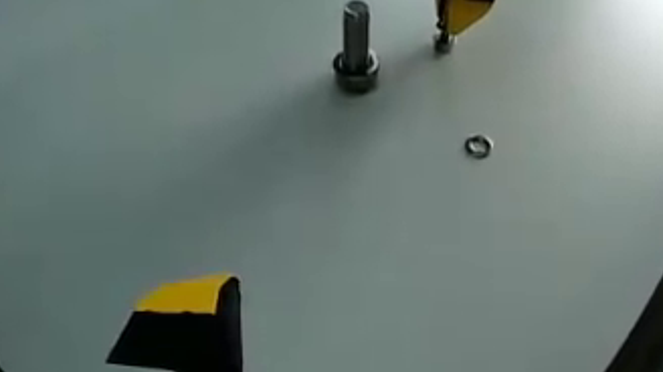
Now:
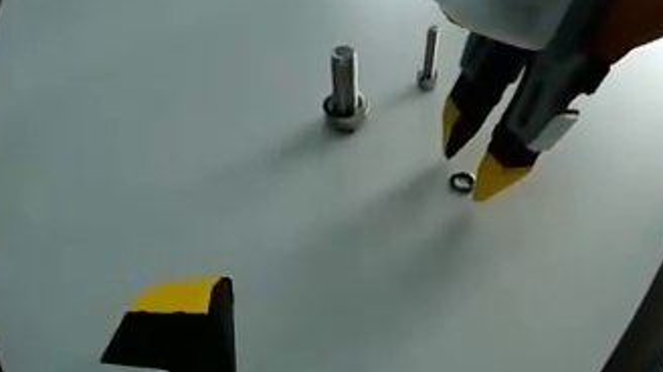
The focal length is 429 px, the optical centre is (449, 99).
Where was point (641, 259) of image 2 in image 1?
[660, 237]
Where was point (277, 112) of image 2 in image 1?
[286, 73]
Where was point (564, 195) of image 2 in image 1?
[583, 166]
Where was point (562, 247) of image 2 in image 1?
[581, 221]
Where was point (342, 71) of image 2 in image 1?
[355, 27]
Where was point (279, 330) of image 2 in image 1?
[284, 303]
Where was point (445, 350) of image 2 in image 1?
[459, 327]
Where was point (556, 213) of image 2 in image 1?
[575, 185]
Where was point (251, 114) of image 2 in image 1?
[259, 74]
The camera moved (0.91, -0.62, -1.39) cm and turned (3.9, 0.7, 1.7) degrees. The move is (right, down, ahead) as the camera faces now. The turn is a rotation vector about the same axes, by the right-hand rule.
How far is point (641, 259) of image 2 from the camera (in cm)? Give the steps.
In image 1: (660, 237)
Lens distortion: too large to triangulate
Depth ≈ 27.9 cm
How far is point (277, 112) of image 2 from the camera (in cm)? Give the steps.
In image 1: (286, 73)
Lens distortion: too large to triangulate
Depth ≈ 35.0 cm
